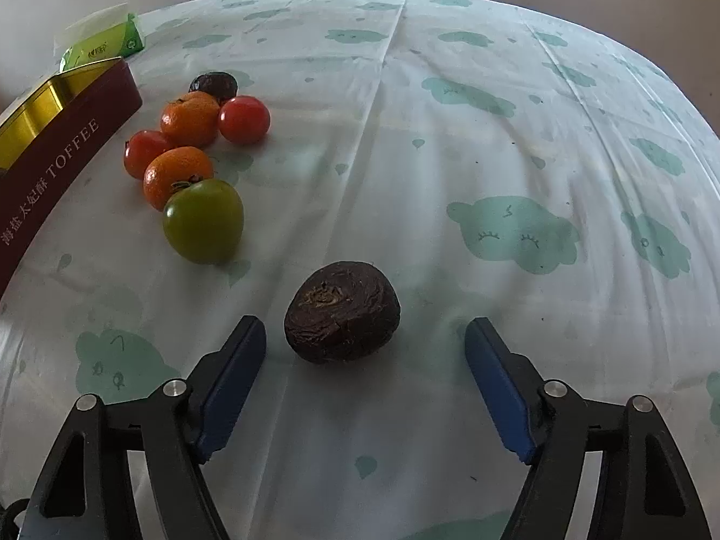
Input: what is distance of the dark wrinkled fruit at [343, 314] to the camera
[a] 0.350 meters [b] 0.052 meters [c] 0.098 meters [d] 0.185 meters
Output: c
Input: What does the dark wrinkled fruit at [343, 314] measure across?
[a] 0.038 meters [b] 0.020 meters
Output: a
Input: The green tomato at [202, 221] is how far from the camera?
[a] 0.121 meters [b] 0.059 meters
Output: a
Input: Straight-line distance, the green tomato at [202, 221] to the dark wrinkled fruit at [343, 314]?
[a] 0.069 meters [b] 0.140 meters [c] 0.285 meters
Output: a
